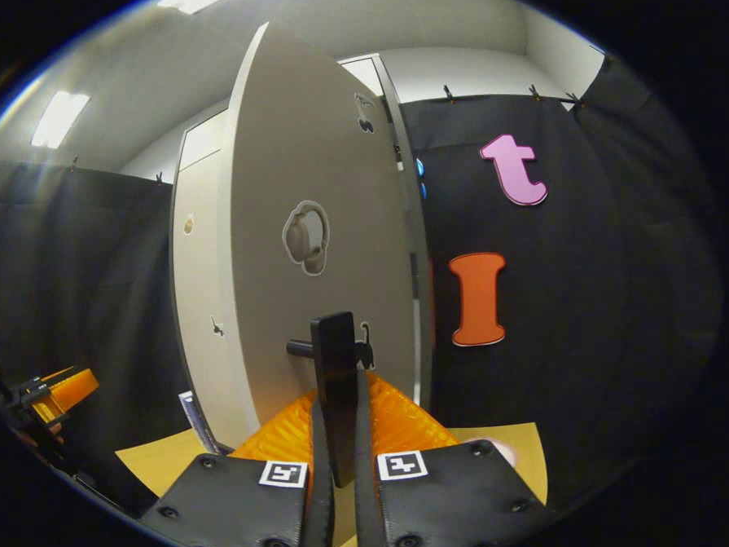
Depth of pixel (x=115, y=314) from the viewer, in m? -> Somewhere near 0.819 m.
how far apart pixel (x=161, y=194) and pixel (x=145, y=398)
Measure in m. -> ~1.221 m
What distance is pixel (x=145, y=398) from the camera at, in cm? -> Approximately 81.9 cm.
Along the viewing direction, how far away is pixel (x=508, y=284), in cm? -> Close to 70.3 cm.
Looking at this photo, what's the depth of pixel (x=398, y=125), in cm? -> Looks like 32.4 cm.
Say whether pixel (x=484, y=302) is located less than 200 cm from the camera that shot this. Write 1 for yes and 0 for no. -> 1
